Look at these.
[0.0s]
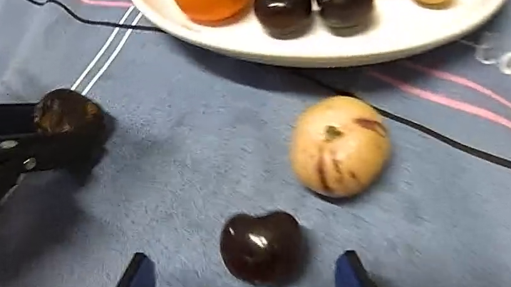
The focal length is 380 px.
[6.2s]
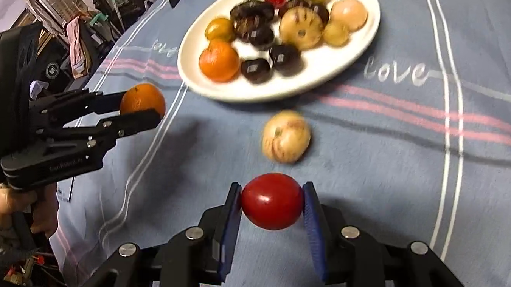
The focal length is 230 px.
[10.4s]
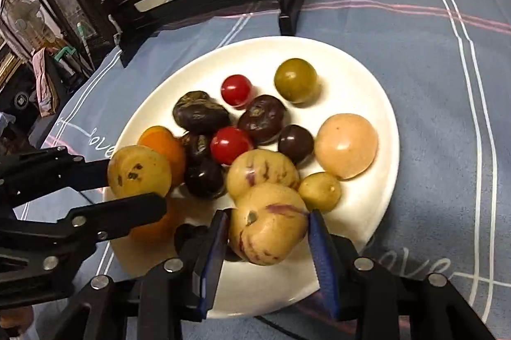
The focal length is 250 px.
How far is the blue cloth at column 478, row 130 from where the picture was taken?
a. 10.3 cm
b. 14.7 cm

b

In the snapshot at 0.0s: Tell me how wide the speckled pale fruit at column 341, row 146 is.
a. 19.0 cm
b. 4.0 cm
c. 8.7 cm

b

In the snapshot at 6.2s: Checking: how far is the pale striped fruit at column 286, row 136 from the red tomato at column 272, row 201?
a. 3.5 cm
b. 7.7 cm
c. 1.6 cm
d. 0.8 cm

b

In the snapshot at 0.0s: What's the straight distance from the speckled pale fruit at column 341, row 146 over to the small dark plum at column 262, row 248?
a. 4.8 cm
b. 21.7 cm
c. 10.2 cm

a

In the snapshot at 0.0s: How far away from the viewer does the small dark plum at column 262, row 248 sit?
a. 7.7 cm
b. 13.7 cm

b

